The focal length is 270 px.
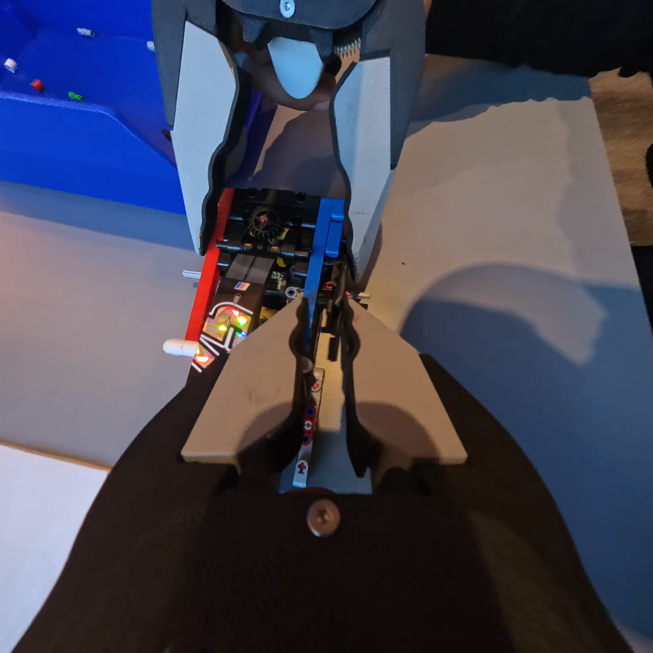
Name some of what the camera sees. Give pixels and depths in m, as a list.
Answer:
- lego model (263, 268): 0.145 m
- blue bin (70, 134): 0.149 m
- smooth grey table (494, 219): 0.214 m

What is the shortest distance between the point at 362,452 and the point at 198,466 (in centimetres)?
4.0

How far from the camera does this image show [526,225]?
0.692ft

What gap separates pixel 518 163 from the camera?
22.5 cm

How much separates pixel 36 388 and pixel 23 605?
13.1 cm

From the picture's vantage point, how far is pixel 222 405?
0.249ft

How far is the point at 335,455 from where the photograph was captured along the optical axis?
17.9cm

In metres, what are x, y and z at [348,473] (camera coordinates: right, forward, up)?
(0.014, 0.176, -0.094)

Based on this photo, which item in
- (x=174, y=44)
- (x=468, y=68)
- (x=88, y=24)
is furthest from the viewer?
(x=88, y=24)

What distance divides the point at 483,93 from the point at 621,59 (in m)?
0.103

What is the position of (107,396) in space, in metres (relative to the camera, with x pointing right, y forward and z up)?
(-0.157, 0.196, -0.050)

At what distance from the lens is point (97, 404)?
0.195m

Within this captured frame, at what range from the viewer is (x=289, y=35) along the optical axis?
0.116 metres

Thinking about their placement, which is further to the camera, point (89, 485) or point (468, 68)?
point (468, 68)

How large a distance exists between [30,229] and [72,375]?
14.0 cm

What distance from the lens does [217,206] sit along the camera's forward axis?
160mm

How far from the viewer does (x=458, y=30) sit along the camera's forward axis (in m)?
0.230

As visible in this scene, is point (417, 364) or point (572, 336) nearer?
point (417, 364)
